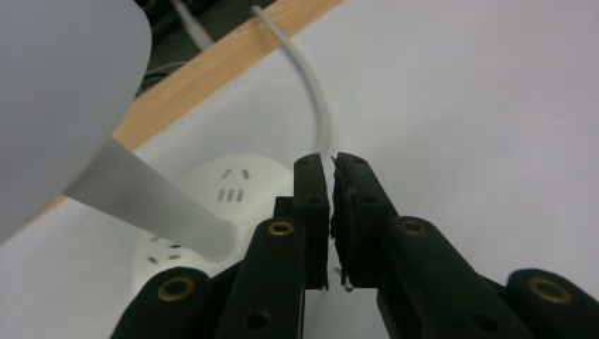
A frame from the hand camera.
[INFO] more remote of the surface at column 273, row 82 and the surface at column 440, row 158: The surface at column 273, row 82
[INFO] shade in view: Y
